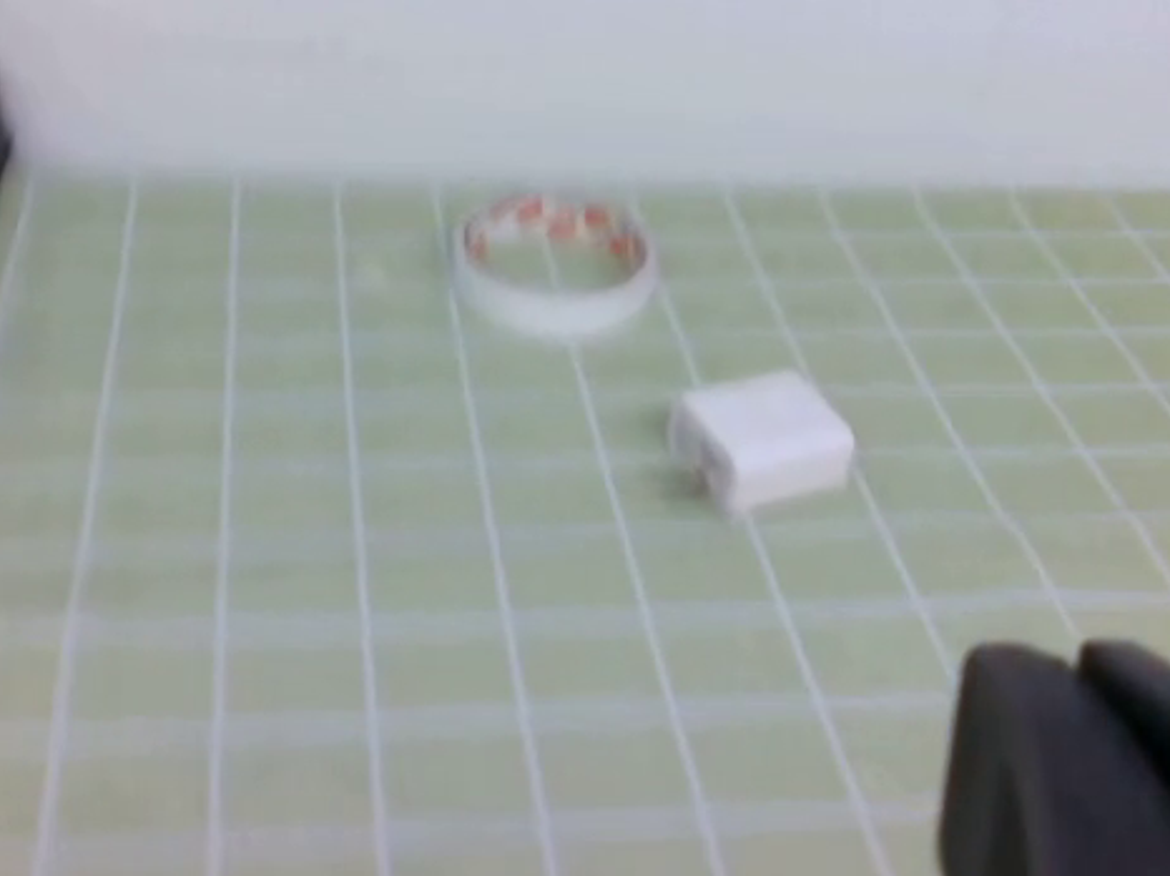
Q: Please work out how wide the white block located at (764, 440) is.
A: 6.2 centimeters
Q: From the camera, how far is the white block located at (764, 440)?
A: 55.6 centimeters.
